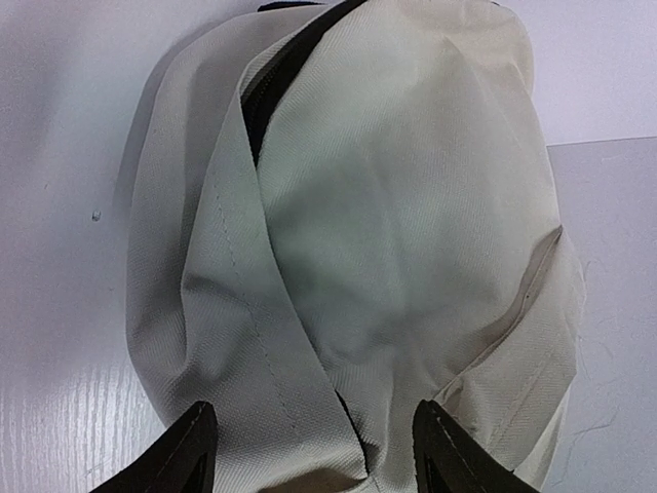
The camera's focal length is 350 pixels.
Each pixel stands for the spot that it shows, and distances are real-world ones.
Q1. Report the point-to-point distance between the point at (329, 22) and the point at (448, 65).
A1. 7.9 cm.

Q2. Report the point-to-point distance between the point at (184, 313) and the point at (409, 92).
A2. 13.2 cm.

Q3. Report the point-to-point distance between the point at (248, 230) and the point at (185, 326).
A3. 3.9 cm.

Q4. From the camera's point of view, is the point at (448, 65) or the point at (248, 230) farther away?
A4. The point at (448, 65).

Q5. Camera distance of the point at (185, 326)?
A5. 11.0 cm.

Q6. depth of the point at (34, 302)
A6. 10.7 cm.

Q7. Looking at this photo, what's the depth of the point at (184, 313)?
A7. 10.8 cm.

